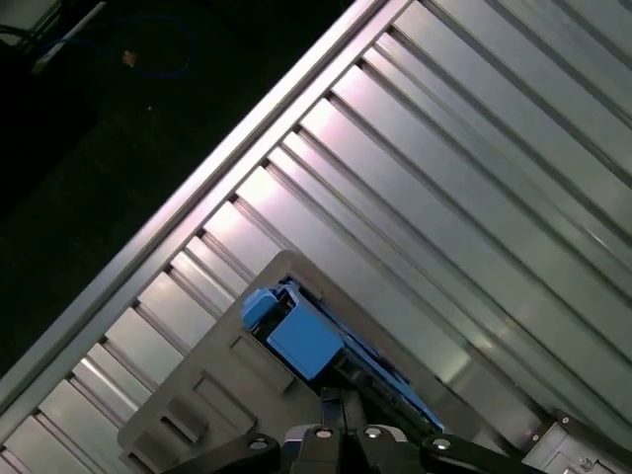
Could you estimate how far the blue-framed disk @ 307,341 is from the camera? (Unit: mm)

165mm

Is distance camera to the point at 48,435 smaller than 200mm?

No

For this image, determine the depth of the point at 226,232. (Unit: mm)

324mm

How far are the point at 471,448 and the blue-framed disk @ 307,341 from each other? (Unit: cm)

7.8cm

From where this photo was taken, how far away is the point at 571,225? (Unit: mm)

327mm

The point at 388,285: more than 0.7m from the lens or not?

No

